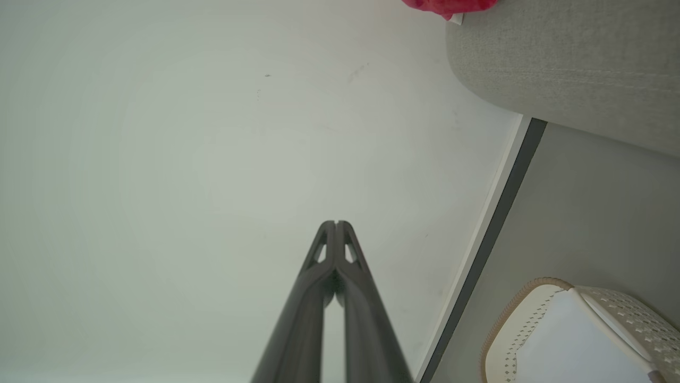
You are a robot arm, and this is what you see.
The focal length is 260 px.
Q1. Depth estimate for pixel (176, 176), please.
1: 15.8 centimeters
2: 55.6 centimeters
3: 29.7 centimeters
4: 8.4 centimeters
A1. 2

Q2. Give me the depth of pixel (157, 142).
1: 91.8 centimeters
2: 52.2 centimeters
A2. 2

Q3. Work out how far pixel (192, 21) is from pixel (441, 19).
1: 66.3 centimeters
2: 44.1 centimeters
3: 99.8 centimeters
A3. 2

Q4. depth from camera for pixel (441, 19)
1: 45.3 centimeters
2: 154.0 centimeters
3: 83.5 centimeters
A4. 1

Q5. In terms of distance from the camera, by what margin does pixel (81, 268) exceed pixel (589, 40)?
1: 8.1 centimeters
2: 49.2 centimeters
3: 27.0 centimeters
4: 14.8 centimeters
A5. 2

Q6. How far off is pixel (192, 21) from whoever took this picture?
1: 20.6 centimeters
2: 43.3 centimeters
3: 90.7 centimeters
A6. 2

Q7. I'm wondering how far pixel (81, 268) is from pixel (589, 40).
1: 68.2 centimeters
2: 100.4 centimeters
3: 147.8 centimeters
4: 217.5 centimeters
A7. 2

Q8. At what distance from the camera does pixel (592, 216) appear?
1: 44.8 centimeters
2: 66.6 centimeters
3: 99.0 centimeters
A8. 1

